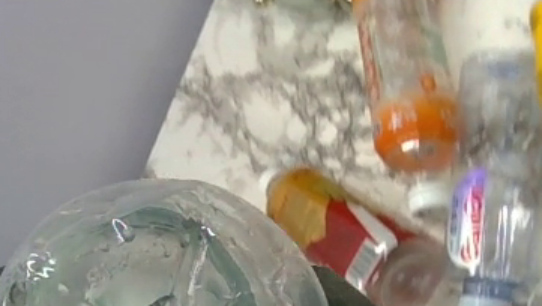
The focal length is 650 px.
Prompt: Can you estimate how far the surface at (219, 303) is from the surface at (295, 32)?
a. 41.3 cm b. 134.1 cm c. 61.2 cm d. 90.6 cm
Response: c

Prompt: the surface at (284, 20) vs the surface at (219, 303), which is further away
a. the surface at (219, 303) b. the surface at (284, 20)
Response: b

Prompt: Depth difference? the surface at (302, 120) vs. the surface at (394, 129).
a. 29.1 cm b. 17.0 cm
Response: b

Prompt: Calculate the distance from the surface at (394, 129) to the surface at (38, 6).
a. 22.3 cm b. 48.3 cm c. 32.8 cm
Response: b

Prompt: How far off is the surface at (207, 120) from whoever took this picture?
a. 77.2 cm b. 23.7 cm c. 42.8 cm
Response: a

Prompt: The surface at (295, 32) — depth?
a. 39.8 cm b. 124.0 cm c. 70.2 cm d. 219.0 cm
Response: c

